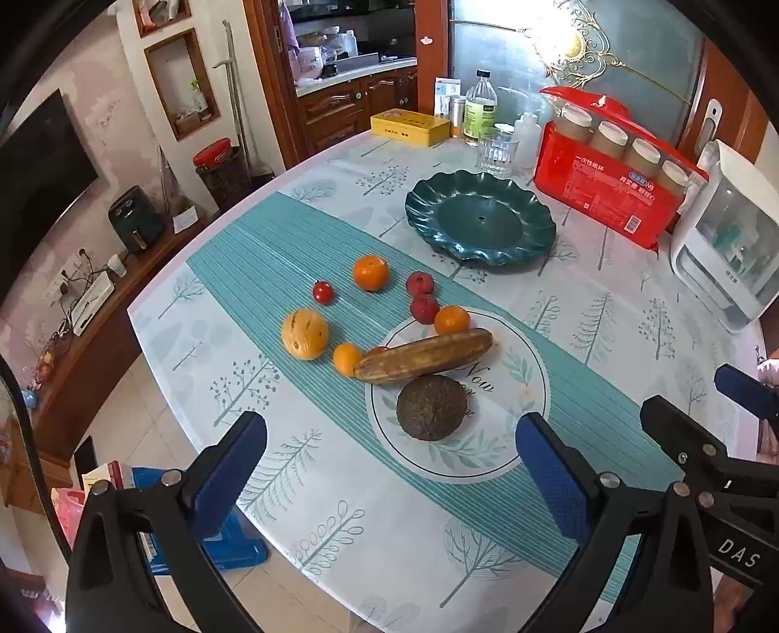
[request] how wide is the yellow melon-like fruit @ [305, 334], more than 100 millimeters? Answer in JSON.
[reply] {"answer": false}
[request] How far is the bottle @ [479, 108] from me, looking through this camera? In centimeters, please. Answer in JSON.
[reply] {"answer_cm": 50.7}
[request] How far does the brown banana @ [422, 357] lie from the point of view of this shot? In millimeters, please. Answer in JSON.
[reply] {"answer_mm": 264}
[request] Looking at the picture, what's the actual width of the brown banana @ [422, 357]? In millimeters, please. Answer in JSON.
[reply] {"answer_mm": 31}
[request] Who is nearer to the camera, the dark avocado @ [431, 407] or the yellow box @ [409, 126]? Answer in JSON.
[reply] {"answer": "dark avocado"}
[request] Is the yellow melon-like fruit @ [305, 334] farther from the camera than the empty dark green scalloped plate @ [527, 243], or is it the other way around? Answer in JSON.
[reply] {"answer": "empty dark green scalloped plate"}
